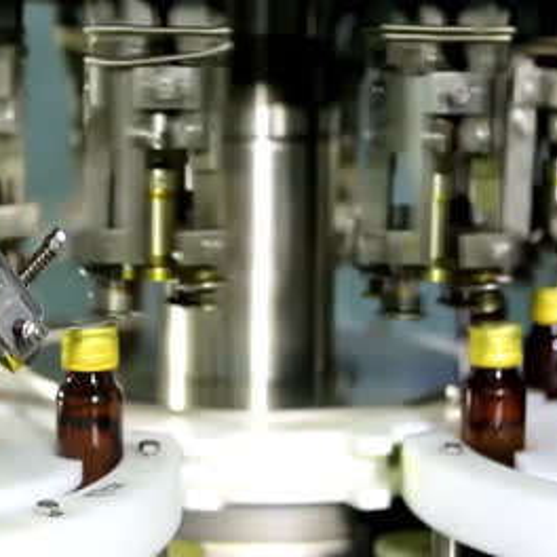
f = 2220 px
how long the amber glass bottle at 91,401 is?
2.9 inches
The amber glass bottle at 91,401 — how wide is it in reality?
1.2 inches
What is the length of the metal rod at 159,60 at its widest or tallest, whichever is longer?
2.9 inches
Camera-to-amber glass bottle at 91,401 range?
41.3 inches
